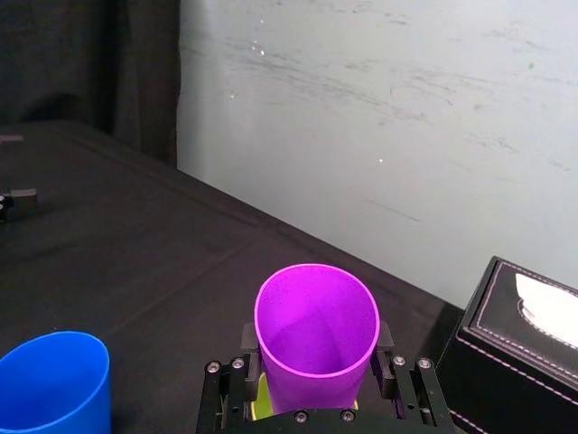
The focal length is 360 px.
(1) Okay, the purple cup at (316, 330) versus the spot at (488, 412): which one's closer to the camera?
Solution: The purple cup at (316, 330).
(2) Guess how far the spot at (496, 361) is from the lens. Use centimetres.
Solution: Approximately 25.0 centimetres.
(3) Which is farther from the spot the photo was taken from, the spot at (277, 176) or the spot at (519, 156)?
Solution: The spot at (277, 176).
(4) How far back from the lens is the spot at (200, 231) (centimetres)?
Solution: Approximately 48.3 centimetres.
